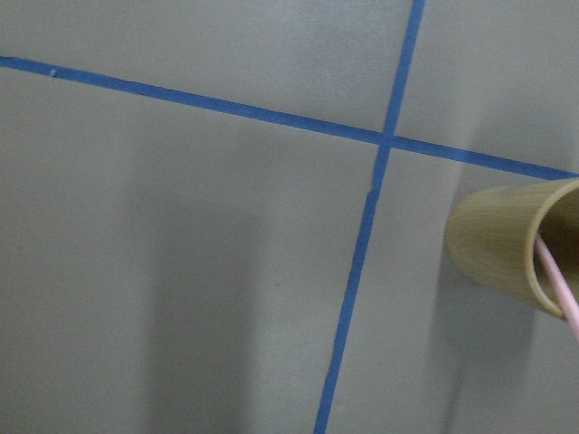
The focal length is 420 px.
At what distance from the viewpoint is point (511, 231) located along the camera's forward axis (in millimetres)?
249

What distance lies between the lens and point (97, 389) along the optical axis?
0.364m

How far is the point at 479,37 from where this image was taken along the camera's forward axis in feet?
1.143

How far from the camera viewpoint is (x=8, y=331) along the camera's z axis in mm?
363

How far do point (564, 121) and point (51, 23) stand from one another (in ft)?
1.449

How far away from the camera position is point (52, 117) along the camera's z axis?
35.7 cm

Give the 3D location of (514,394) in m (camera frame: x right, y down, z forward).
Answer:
(0.192, 0.154, 0.358)

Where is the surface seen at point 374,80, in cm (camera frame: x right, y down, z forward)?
(7.1, -11.3, 35.1)

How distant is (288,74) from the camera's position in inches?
13.87

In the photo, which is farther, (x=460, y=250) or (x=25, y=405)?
(x=25, y=405)

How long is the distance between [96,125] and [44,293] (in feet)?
0.500

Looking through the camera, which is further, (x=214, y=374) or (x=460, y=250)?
(x=214, y=374)

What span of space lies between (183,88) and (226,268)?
0.157 m

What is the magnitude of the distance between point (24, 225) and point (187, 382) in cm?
19.5

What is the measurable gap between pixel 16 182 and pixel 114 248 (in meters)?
0.102

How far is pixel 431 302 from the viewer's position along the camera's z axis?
1.170 ft

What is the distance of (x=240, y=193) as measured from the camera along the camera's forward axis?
35.6 cm

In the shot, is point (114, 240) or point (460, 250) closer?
point (460, 250)

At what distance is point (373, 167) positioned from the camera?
0.354 metres

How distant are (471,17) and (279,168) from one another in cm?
20.4

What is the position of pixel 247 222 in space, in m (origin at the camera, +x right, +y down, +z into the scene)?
(-0.037, 0.006, 0.357)
